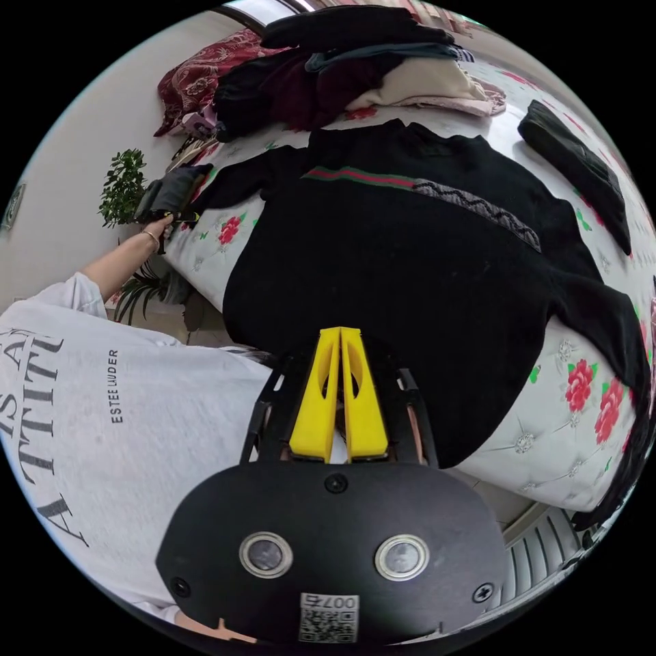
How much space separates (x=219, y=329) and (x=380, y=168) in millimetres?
1660

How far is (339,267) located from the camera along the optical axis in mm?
309

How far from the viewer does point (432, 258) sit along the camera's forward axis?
252 millimetres

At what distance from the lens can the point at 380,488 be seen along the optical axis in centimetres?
4.2

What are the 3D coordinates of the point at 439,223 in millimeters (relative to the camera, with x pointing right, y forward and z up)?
(174, 246, 177)

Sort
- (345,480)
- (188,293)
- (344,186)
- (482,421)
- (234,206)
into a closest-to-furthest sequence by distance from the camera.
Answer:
(345,480), (482,421), (344,186), (234,206), (188,293)

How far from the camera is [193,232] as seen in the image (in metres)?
0.554

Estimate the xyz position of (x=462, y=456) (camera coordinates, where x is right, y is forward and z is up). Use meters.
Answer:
(0.217, 0.229, -0.198)

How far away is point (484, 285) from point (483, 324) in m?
0.058

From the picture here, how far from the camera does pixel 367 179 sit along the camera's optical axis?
0.293 meters

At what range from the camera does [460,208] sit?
22.9 centimetres

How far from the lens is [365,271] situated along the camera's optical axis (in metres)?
0.293

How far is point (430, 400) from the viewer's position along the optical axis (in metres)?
0.247

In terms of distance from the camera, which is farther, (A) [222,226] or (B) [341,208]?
(A) [222,226]

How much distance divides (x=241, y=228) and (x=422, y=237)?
44.6cm

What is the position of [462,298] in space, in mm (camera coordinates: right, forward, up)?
(191, 234, 52)

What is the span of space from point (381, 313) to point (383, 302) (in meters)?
0.018

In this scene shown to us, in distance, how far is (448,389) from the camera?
0.238 meters

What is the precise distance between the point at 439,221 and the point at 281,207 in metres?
0.315

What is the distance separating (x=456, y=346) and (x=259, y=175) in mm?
633

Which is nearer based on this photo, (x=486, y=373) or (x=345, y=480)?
(x=345, y=480)

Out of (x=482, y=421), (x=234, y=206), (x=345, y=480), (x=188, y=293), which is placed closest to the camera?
(x=345, y=480)

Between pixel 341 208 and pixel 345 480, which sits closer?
pixel 345 480
